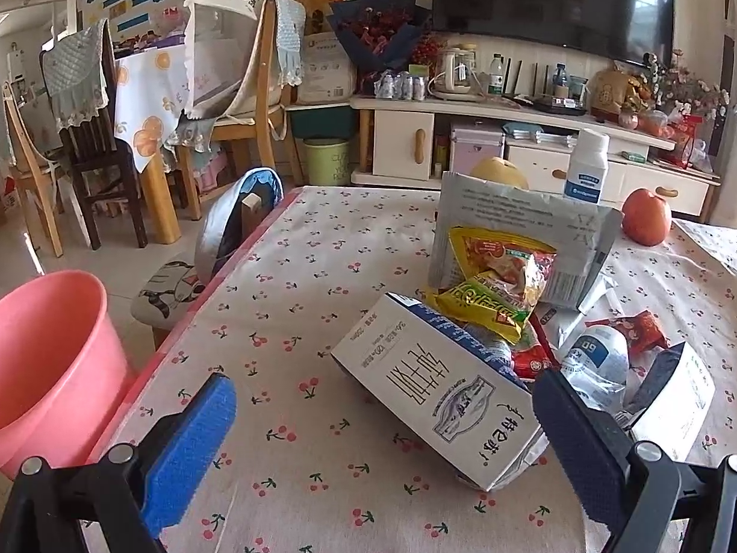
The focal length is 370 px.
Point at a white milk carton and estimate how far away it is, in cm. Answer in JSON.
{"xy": [438, 390], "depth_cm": 19.0}
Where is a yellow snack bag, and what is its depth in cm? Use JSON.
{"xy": [495, 284], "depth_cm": 24.2}
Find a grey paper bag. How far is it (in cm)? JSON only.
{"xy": [522, 227], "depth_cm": 26.3}
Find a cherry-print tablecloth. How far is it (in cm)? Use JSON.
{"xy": [329, 510], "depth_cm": 16.7}
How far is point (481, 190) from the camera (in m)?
0.27
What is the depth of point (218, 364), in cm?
25.4
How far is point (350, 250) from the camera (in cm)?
39.0
